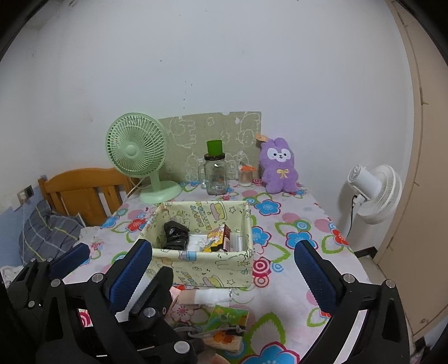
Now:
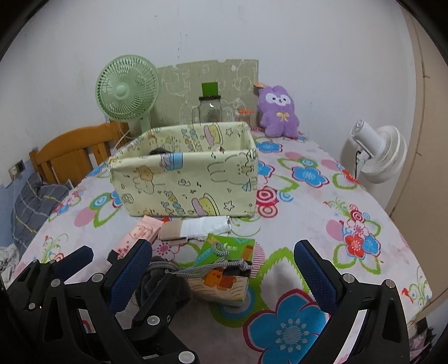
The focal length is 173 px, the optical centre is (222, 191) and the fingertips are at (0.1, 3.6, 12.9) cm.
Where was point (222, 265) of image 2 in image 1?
[225, 329]
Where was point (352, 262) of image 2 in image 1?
[323, 321]
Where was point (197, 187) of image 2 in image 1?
[207, 271]
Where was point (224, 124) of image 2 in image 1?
[228, 202]
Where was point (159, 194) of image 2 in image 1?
[177, 272]
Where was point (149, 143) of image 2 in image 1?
[162, 216]
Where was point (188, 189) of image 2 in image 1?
[200, 272]
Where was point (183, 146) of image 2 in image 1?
[192, 219]
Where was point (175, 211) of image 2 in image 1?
[189, 283]
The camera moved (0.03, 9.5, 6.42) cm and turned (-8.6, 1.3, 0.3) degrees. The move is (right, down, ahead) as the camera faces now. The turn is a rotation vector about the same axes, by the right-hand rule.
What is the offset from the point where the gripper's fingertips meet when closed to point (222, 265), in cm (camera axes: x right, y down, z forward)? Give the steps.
Same point in image 1: (225, 329)
Lens distortion: too large to triangulate
Depth by eye ≈ 14.7 cm
Right of the camera ≈ 0.0 cm
Down from the camera ≈ 6.7 cm
Offset = (right, down, depth) − fingertips = (0.0, 6.7, 14.7) − (0.1, 3.6, 12.9) = (-0.1, 3.1, 1.8) cm
Between the fingers? no
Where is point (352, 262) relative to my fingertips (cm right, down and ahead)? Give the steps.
Same point in image 1: (323, 321)
Lens distortion: too large to triangulate
Depth by eye ≈ 15.5 cm
Right of the camera ≈ 16.0 cm
Down from the camera ≈ 8.7 cm
Offset = (right, down, depth) − fingertips = (16.0, 8.7, 15.5) − (0.1, 3.6, 12.9) = (15.9, 5.1, 2.6) cm
Between the fingers? no
